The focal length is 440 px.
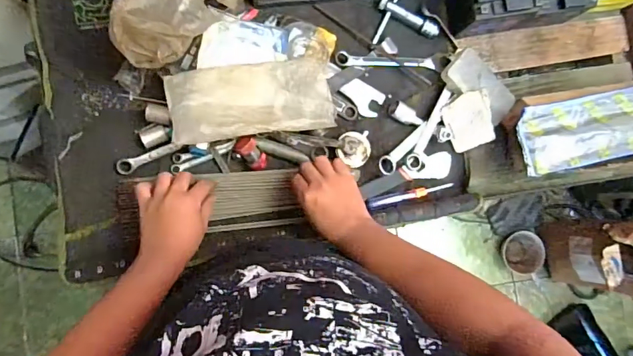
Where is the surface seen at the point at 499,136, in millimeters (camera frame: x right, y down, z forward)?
(312, -72, 750)

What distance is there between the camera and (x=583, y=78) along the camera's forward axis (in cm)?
77.0

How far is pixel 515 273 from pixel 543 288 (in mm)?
105

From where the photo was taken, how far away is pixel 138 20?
0.52m

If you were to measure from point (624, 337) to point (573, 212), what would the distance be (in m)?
0.48

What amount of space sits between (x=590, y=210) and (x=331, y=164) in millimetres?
1228

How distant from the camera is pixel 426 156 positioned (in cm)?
72.0

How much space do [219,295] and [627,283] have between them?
1.19 metres

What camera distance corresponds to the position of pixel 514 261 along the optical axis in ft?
4.81

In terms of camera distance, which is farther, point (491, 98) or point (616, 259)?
point (616, 259)

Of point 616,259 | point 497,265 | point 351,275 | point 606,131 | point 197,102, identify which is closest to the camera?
point 351,275

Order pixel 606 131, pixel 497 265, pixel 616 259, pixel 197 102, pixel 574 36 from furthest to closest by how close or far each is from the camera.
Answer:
pixel 497 265 → pixel 616 259 → pixel 574 36 → pixel 606 131 → pixel 197 102

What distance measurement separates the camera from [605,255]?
1.16 m

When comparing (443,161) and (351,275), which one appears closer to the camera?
(351,275)

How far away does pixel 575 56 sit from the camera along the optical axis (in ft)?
2.58

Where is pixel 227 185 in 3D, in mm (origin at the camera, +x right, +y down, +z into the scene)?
(-133, 12, 653)

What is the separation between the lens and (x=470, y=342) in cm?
42.4

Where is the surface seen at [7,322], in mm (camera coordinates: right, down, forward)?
(-918, 429, 1310)

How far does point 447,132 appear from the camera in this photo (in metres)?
0.71

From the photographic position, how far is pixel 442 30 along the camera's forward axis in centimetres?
74.2

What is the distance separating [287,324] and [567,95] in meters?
0.63

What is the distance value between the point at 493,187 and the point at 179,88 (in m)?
0.54

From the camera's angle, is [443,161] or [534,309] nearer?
[443,161]
